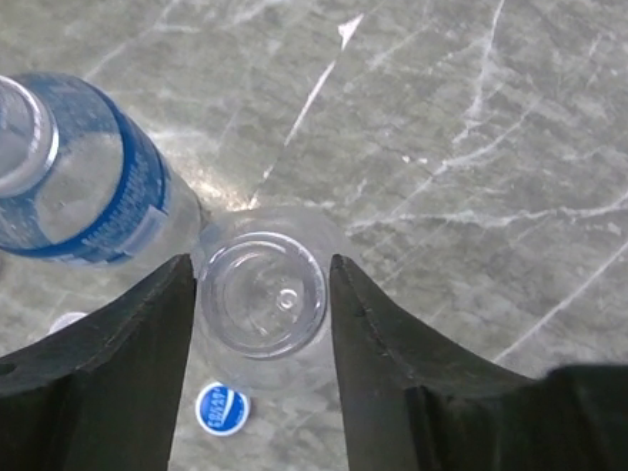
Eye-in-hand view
Does reaching the blue cap seen at x=221, y=410 with the camera take a longer move than reaching the blue-labelled bottle seen at x=54, y=176? Yes.
The arm sets a ruler down so it separates the blue-labelled bottle seen at x=54, y=176 from the blue cap seen at x=221, y=410. Which side of the ruler is the blue cap seen at x=221, y=410 on in the image, left or right? Right.
If a cursor moved straight across the picture from right to left, would it pass the blue cap seen at x=221, y=410 before the blue-labelled bottle seen at x=54, y=176? Yes.
Dragging both straight at the camera, does the blue-labelled bottle seen at x=54, y=176 reach it before the blue cap seen at x=221, y=410? Yes.
